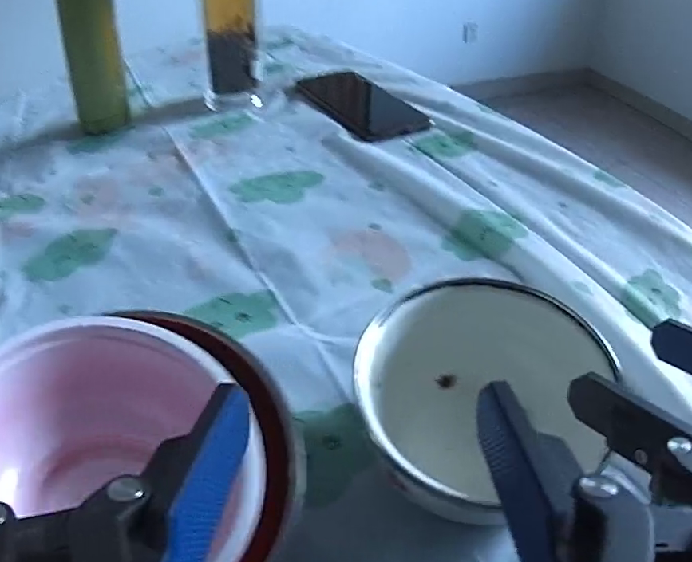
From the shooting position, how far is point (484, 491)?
0.187 meters

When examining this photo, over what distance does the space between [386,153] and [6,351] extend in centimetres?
31.9

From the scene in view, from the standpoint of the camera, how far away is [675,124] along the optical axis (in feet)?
8.185

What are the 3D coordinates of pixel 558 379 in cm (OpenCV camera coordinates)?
(9.3, 4.4, 19.7)

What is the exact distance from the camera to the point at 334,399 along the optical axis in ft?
0.718

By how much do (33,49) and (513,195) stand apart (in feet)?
5.618

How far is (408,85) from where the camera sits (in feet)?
1.681

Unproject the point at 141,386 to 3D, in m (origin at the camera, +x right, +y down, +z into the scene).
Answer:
(-0.076, 0.039, 0.168)

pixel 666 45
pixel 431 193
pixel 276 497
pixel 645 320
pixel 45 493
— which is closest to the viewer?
pixel 276 497

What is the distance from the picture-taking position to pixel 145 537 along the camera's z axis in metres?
0.069

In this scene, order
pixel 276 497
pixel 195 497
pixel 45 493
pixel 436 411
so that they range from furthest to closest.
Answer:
pixel 436 411
pixel 45 493
pixel 276 497
pixel 195 497

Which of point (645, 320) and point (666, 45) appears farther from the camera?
point (666, 45)

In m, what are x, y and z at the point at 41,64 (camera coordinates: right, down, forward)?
(-1.082, -0.750, 1.352)

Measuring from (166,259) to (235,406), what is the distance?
20.4 centimetres

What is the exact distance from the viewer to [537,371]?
20.6cm

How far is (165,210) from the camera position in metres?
0.328

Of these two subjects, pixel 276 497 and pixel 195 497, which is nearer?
pixel 195 497

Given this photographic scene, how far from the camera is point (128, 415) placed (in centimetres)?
17.2

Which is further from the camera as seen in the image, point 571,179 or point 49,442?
point 571,179

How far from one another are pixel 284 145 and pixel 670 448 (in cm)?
36.5

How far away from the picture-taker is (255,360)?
6.36 inches

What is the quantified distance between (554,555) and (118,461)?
16.9cm

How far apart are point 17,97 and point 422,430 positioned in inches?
27.27
